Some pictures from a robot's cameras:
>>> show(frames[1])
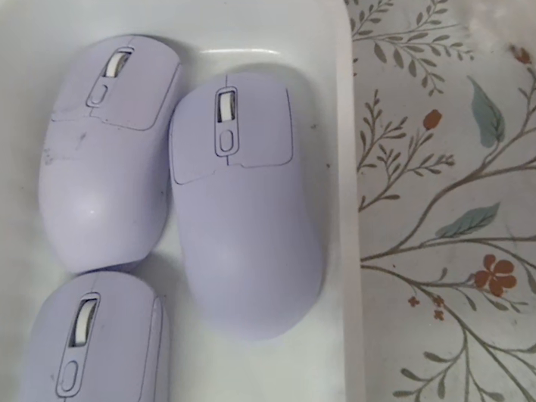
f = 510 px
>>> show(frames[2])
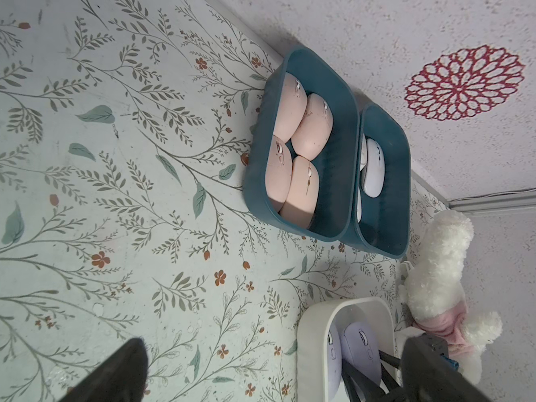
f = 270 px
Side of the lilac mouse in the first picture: left.
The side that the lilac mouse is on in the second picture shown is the right.
